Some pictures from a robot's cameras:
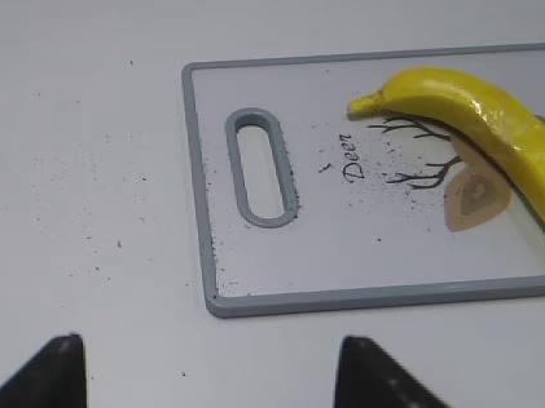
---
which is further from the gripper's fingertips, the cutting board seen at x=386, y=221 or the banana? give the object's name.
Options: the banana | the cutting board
the banana

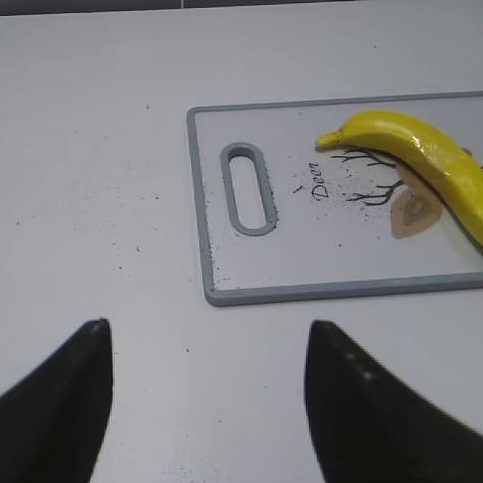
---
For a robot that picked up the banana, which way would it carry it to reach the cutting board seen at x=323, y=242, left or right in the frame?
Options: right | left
left

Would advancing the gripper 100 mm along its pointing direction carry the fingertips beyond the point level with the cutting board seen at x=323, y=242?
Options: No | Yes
No

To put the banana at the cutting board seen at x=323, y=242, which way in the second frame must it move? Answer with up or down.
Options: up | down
down

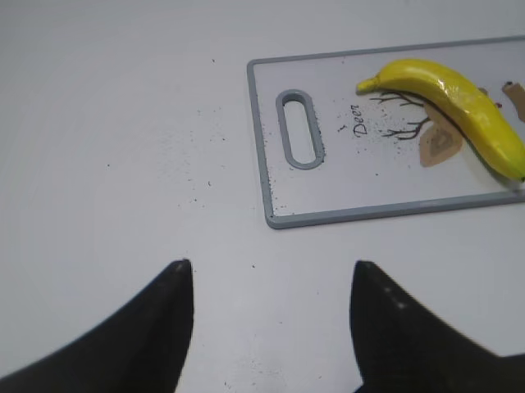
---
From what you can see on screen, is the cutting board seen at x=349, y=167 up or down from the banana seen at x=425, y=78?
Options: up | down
down

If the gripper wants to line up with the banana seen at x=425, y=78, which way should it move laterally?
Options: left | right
right

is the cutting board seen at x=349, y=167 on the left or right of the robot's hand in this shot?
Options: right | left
right

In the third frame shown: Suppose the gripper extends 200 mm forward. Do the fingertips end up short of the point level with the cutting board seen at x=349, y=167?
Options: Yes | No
Yes

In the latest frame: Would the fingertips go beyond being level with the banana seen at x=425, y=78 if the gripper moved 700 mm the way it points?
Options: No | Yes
Yes

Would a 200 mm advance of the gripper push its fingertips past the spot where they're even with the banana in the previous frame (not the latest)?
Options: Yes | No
No

